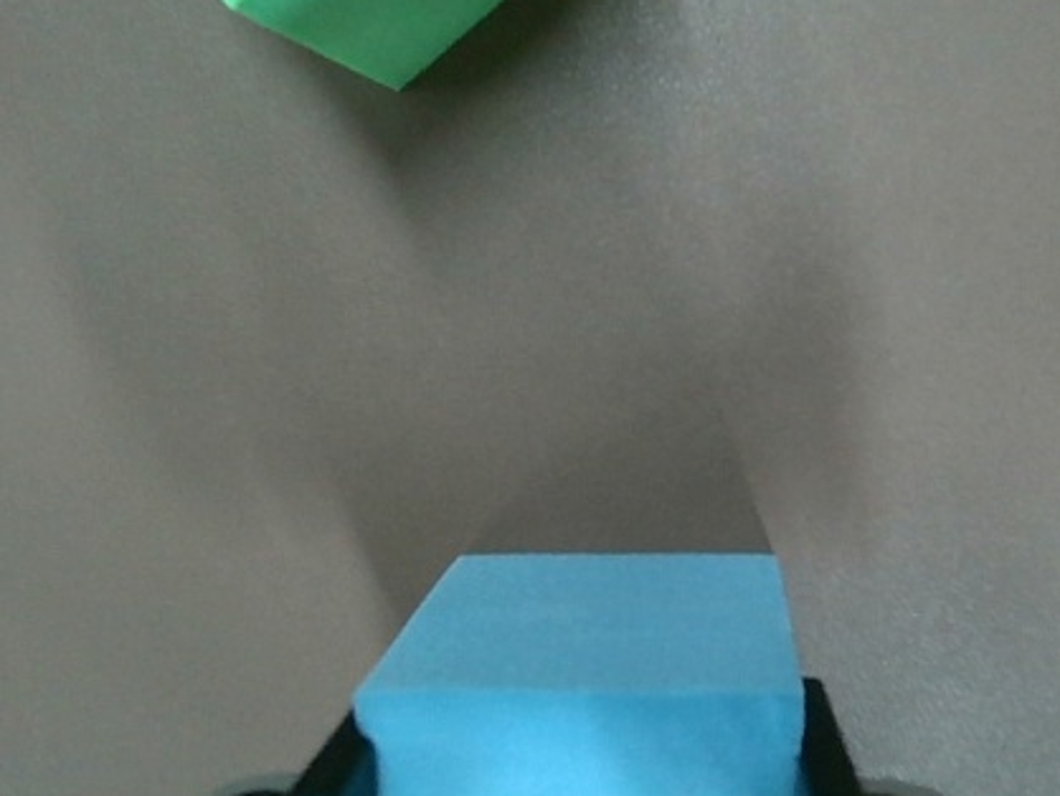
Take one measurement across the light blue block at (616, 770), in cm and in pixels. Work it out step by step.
True size: about 5.5 cm
Endpoints: (381, 770), (797, 770)
Size in pixels = 797 - 381 = 416 px
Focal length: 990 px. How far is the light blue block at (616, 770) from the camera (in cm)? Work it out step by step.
Distance = focal length * true size / size in pixels = 990 * 5.5 / 416 = 13.1 cm
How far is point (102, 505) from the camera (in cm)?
18.9
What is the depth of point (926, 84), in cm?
17.0
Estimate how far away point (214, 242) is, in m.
0.181
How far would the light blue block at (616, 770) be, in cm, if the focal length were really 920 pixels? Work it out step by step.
Distance = focal length * true size / size in pixels = 920 * 5.5 / 416 = 12.2 cm
